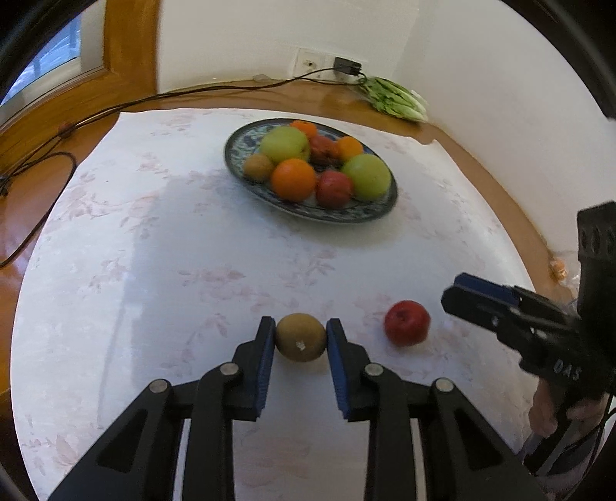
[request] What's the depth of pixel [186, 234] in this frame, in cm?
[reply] That's 15.6 centimetres.
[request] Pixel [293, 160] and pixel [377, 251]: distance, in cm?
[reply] I'd say 10.0 centimetres.
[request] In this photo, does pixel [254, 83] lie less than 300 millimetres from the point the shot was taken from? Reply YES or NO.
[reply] NO
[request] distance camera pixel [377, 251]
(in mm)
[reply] Its depth is about 190 millimetres.
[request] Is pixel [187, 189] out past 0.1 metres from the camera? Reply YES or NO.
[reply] YES
